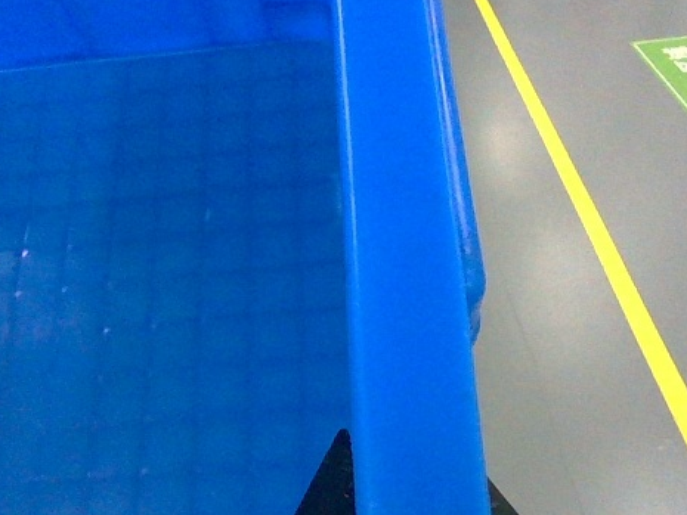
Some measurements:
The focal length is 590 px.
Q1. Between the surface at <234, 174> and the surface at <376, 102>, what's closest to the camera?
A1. the surface at <376, 102>

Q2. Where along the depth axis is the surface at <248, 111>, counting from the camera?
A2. 0.291 meters

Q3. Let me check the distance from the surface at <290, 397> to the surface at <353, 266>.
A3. 0.162 meters

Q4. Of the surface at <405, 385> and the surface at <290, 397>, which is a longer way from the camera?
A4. the surface at <290, 397>

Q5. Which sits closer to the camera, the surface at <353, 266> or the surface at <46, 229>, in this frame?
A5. the surface at <353, 266>

